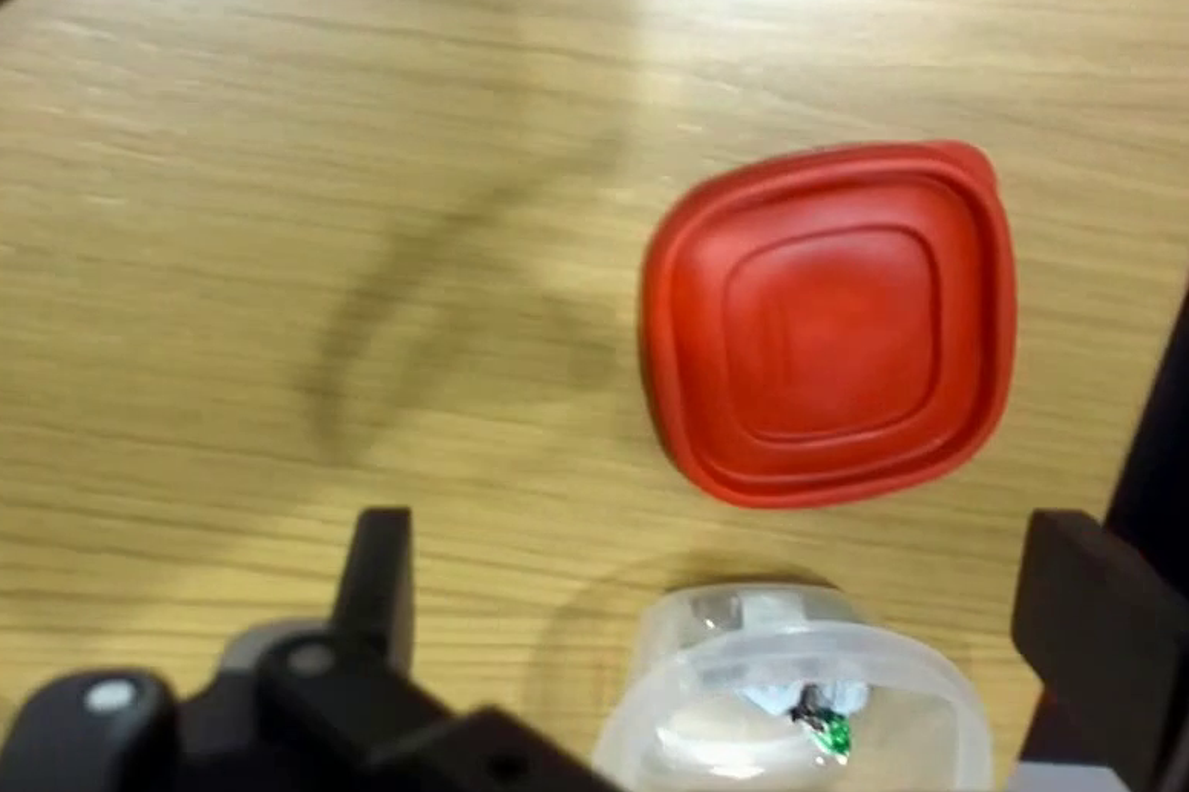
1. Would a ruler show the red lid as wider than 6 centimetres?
Yep.
